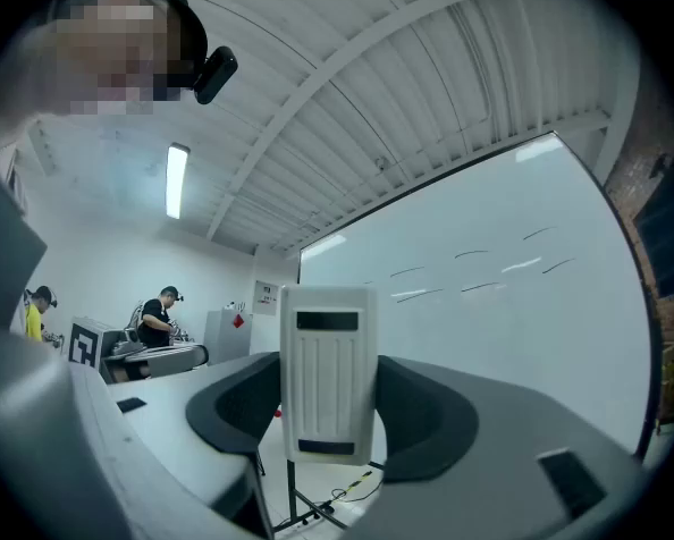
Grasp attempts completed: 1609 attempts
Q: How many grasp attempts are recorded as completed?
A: 1609 attempts
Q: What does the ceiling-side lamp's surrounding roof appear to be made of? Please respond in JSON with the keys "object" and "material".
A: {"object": "roof", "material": "corrugated metal"}
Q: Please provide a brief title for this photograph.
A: Wrist-Camera View of a Workshop
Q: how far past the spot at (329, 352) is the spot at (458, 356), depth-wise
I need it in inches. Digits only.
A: 7.8
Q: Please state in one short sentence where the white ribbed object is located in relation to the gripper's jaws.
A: The white ribbed object is between the two dark jaws of the gripper.
